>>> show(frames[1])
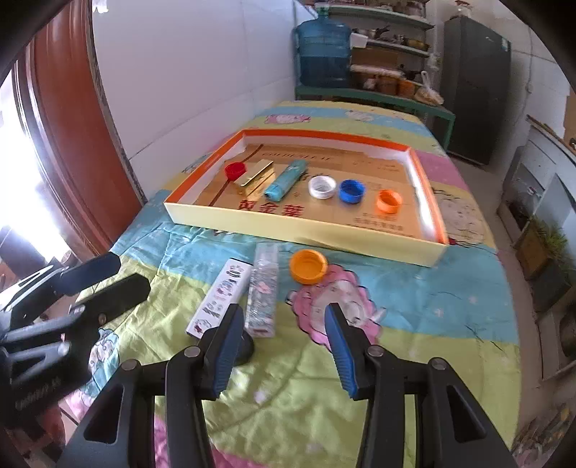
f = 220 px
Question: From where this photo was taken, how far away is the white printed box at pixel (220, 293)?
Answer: 173 millimetres

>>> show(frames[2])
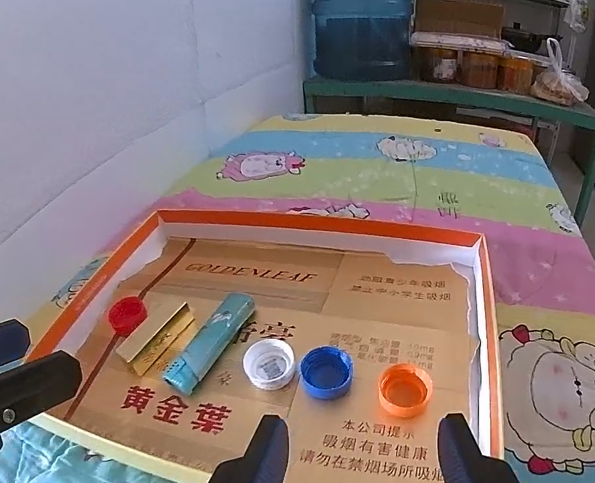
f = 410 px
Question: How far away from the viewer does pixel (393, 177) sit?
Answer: 482 millimetres

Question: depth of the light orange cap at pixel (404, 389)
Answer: 216 millimetres

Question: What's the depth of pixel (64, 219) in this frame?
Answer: 367 millimetres

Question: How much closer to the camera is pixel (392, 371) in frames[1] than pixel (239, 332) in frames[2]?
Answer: 210 millimetres

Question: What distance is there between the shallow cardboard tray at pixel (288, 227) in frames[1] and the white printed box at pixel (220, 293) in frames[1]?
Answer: 84 millimetres

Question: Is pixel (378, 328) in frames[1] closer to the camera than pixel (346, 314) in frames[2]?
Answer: yes

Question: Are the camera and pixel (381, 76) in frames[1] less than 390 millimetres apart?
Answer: no

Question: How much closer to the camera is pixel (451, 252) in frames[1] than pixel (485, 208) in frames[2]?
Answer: 214 millimetres

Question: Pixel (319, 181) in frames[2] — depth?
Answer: 482 millimetres

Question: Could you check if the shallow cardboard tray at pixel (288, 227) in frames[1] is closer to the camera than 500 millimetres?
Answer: yes

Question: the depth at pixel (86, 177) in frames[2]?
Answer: 392 millimetres

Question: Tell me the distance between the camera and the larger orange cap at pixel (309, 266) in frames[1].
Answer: 189 millimetres

